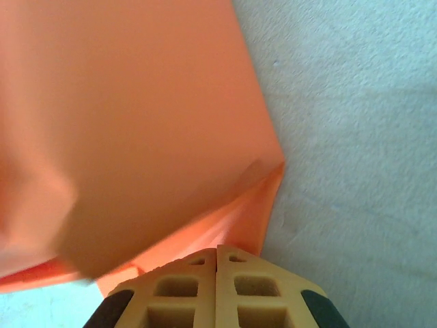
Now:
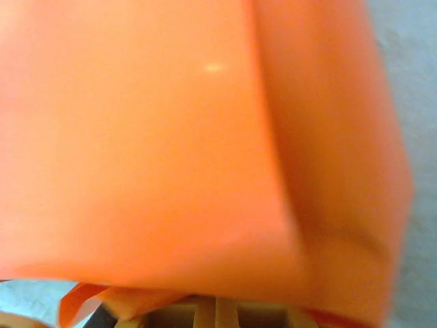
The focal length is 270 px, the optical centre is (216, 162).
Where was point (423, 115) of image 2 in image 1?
[248, 26]
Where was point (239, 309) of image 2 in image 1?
on the gripper
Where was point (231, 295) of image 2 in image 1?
on the gripper
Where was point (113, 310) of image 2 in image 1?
on the gripper
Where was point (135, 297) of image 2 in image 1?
on the gripper
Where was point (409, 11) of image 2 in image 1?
out of view
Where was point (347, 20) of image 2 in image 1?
out of view
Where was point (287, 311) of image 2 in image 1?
on the gripper
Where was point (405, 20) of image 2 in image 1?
out of view
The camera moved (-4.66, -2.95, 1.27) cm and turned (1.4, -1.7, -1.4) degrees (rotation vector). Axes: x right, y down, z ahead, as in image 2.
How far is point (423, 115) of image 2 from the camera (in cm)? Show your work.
Same point in image 1: (248, 26)
Lens distortion: small
With the camera's turn undone = (248, 26) rotated by (-1.4, 1.7, 1.4) degrees = (259, 35)
Disparity in x = 259 - 423 = -164 px
Pixels from centre = 259 - 216 = 43 px
Depth = (focal length × move right - pixels from centre × move ahead) / disparity = (270 × (-4.66) - 43 × 1.27) / (-164) = (-1258.2 - 54.61) / (-164) = -1312.81 / (-164) = 8.0 cm
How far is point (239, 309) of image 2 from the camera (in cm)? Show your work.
Same point in image 1: it moves with the camera, so can't triangulate
Depth by eye ≈ 5.8 cm
